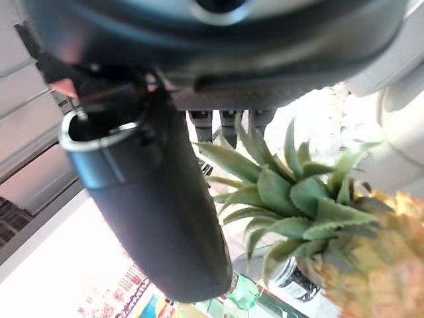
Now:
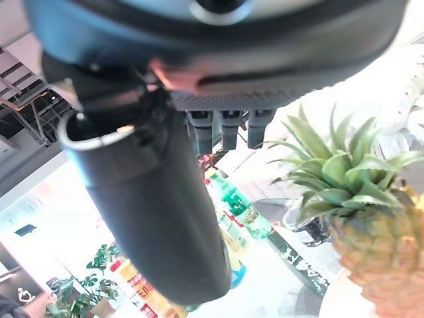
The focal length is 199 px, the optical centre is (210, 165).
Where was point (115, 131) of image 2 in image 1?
moved
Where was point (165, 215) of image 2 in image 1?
on the gripper
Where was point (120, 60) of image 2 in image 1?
on the gripper
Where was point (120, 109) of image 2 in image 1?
on the gripper
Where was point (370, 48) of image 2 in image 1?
on the gripper
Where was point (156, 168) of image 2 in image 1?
on the gripper
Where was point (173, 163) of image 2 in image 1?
on the gripper
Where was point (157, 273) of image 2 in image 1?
on the gripper
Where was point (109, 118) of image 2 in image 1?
on the gripper
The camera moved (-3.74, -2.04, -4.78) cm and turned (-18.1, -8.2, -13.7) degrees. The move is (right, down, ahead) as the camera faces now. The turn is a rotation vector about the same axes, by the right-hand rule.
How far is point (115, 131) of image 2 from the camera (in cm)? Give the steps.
Same point in image 1: it moved, so can't triangulate
Depth ≈ 5.5 cm
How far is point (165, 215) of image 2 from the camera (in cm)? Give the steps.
Same point in image 1: it moves with the camera, so can't triangulate
Depth ≈ 7.0 cm
